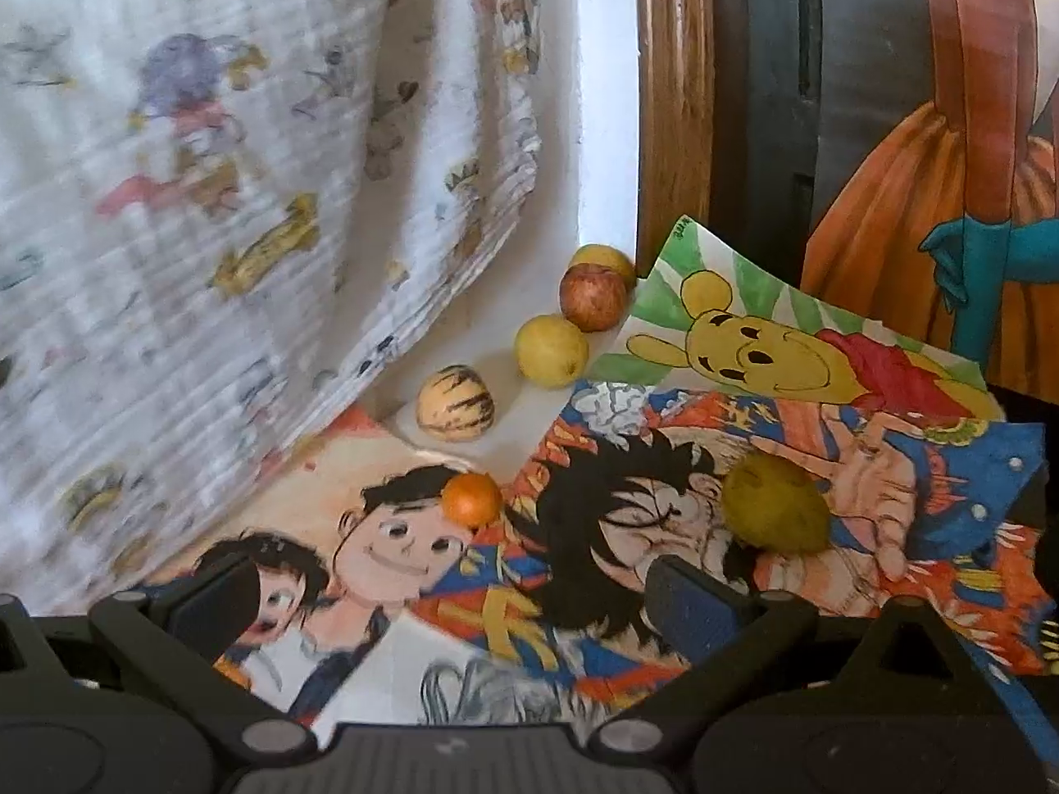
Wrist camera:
**A shout from the camera bounces off each object. Which of the orange fruit at pixel (472, 500) or the red apple at pixel (595, 296) sends its echo back slower?
A: the red apple B: the orange fruit**
A

**Would a photo of the red apple at pixel (595, 296) taken from the same distance as one of the orange fruit at pixel (472, 500) show it larger?
A: yes B: no**
A

